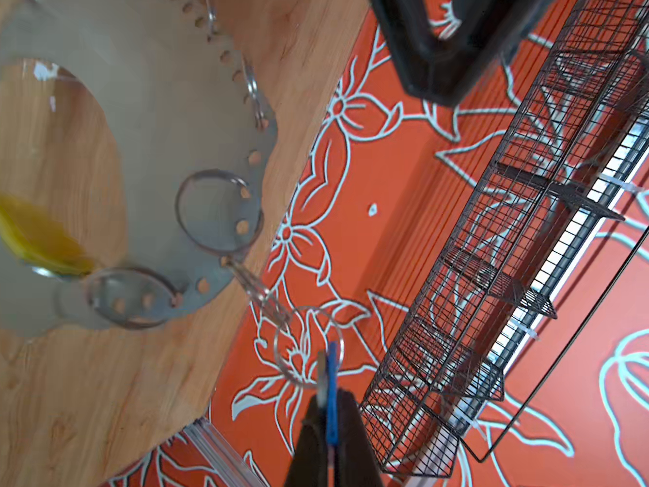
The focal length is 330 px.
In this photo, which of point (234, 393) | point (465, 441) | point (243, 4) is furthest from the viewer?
point (234, 393)

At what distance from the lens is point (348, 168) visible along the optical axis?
55.5 centimetres

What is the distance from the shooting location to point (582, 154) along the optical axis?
40.1 centimetres

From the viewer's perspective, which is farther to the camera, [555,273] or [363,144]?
[363,144]

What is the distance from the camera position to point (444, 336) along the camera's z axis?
0.500 m

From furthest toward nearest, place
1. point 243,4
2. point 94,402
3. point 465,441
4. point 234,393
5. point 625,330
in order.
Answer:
point 234,393 → point 465,441 → point 94,402 → point 625,330 → point 243,4

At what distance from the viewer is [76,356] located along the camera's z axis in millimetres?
375

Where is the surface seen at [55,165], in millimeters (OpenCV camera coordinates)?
(-216, -60, 262)

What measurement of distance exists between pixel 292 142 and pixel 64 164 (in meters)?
0.296

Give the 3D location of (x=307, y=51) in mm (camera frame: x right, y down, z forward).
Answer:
(-23, -242, 425)

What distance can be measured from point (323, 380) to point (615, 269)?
0.470 meters

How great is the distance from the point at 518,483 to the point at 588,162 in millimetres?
417

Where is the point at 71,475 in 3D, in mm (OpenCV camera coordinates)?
(-343, 293, 470)

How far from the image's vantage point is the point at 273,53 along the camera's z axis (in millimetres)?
381

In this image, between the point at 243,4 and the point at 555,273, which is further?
the point at 555,273

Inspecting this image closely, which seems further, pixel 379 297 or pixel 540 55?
pixel 379 297

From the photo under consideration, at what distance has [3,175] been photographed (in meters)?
0.240

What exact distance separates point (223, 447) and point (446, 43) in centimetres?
83.0

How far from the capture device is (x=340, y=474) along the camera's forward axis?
0.222 ft

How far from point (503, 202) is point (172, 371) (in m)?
0.558

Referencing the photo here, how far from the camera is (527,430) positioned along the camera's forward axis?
17.92 inches

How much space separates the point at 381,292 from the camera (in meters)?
0.545

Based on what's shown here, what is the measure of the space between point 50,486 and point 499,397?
607mm
